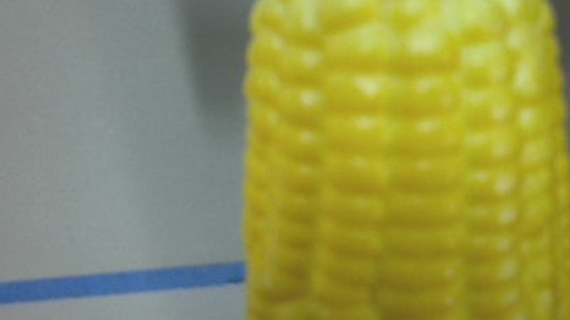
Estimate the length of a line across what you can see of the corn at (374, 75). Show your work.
Physical size ≈ 5.0 cm
Endpoints: (247, 75), (561, 75)
Apparent size = 561 - 247 = 314 px
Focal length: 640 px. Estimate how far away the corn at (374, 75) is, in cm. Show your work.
Distance from the camera = focal length × physical size / apparent size = 640 × 5.0 / 314 = 10.2 cm
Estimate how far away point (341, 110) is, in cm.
9.1
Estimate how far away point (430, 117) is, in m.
0.090
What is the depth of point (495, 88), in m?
0.093
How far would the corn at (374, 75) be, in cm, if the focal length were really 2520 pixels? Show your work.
Distance from the camera = focal length × physical size / apparent size = 2520 × 5.0 / 314 = 40.1 cm
